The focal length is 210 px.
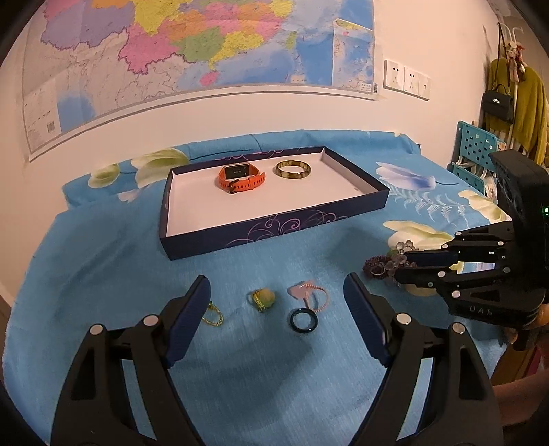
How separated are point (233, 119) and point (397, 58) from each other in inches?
20.06

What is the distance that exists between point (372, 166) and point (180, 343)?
44.4 cm

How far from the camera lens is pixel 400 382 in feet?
0.13

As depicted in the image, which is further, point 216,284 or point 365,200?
point 365,200

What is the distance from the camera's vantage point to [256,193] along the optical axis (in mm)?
308

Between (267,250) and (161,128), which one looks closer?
(267,250)

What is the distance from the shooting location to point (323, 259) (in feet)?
0.69

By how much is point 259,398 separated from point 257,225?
16.0 cm

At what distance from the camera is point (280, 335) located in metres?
0.14

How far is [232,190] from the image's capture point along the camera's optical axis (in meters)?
0.30

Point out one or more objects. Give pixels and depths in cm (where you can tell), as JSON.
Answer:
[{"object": "yellow-green ball charm", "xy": [263, 297], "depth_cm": 16.5}, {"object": "dark ring", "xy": [304, 320]}, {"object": "map", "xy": [192, 51], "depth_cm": 28.0}, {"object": "dark blue tray", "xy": [275, 230], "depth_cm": 23.0}, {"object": "gold chain", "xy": [213, 314]}, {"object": "orange watch", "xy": [241, 177]}]

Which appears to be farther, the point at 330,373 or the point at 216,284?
the point at 216,284

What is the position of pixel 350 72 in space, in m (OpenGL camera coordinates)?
(0.182, 0.365, -0.400)

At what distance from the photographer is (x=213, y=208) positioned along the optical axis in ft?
0.91

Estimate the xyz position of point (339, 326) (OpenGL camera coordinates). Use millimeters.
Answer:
(51, -85, -150)

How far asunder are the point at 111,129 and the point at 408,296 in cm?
54.8

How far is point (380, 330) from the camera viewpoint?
0.217 feet

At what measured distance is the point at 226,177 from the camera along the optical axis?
1.111ft
